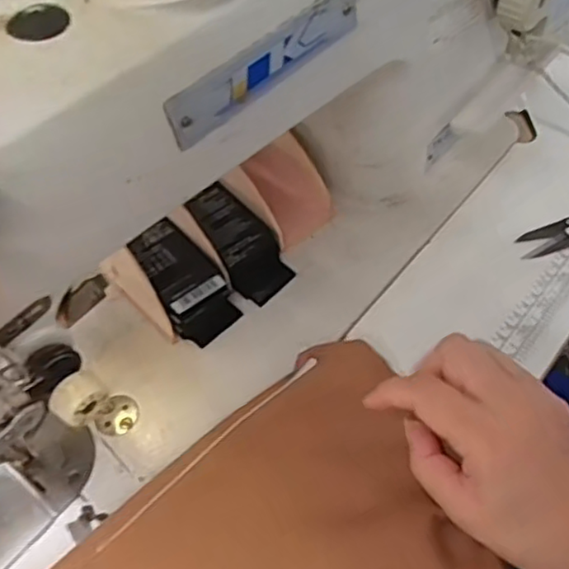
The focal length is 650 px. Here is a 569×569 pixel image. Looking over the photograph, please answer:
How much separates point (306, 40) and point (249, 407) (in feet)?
0.646

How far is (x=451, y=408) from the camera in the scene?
1.011 feet

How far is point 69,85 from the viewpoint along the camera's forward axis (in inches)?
8.70

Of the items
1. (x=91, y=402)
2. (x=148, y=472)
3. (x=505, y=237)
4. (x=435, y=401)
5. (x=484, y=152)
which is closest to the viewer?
(x=91, y=402)

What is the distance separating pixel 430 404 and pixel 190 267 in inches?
6.63

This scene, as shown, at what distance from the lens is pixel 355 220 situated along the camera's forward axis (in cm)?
45.3

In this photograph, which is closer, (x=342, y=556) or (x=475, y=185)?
(x=342, y=556)

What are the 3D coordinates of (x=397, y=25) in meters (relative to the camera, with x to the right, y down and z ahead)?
(0.057, -0.132, 0.324)

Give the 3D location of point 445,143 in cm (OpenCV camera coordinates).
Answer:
(11.2, -9.8, 44.4)

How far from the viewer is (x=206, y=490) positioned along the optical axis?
34.0 cm

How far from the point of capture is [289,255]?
443 mm

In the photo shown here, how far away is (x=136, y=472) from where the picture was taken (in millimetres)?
370

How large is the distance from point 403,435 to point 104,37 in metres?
0.248

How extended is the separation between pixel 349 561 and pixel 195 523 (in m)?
0.080

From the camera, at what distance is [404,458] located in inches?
13.70

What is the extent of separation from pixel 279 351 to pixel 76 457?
13.0cm

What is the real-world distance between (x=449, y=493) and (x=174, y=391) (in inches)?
6.74

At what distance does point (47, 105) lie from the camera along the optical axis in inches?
8.57

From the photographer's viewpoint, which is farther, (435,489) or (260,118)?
(435,489)

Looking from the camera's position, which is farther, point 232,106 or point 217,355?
point 217,355

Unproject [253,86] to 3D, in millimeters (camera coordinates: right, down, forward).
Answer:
(-13, -82, 270)

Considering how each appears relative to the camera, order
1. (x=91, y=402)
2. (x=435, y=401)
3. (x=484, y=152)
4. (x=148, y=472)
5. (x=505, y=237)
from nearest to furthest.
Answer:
(x=91, y=402) → (x=435, y=401) → (x=148, y=472) → (x=505, y=237) → (x=484, y=152)

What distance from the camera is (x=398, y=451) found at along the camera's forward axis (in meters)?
0.350
